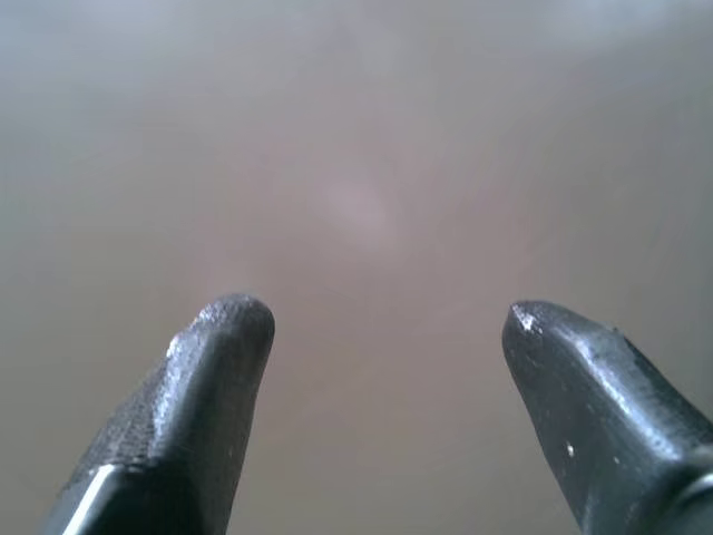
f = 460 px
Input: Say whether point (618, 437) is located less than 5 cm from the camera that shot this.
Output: No
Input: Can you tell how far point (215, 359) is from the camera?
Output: 7.2 cm
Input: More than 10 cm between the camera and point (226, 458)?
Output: No
